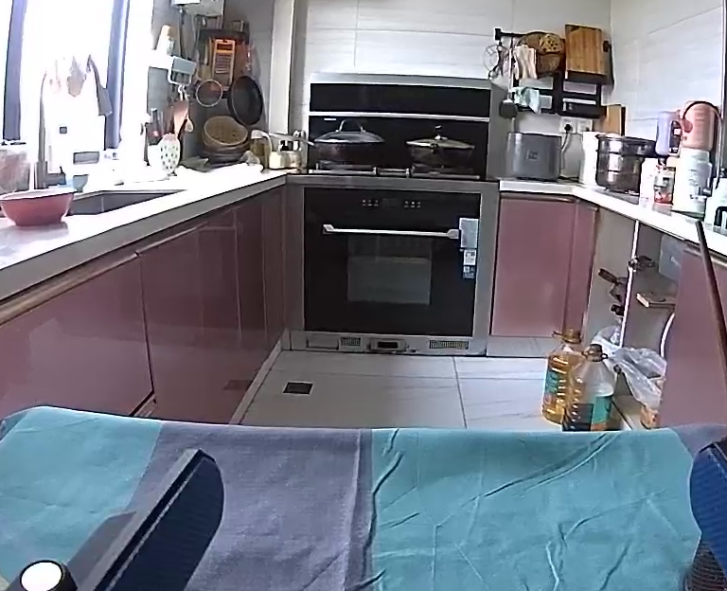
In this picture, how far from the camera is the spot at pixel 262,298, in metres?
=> 2.149 m
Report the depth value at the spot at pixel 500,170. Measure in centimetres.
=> 261.0 cm
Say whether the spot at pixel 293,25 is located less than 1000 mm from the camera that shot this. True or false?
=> false
